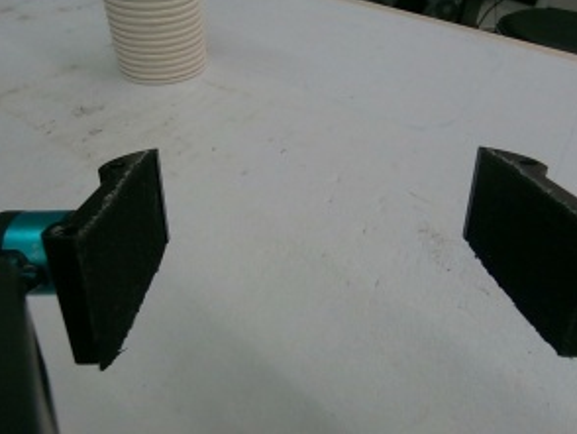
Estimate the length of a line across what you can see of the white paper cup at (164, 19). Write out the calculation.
Real span ≈ 6.7 cm
Edges: (110, 25), (200, 16)
Span in the image = √((200 − 110)² + (25 − 16)²) = 90 px
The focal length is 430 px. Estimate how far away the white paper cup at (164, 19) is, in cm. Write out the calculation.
Distance from the camera = focal length × real span ÷ span in the image = 430 × 6.7 ÷ 90 = 32.0 cm
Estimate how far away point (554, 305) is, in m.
0.081
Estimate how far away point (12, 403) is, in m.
0.046
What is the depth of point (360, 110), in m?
0.312
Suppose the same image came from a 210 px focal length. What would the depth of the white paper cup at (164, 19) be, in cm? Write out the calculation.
Distance from the camera = focal length × real span ÷ span in the image = 210 × 6.7 ÷ 90 = 15.6 cm
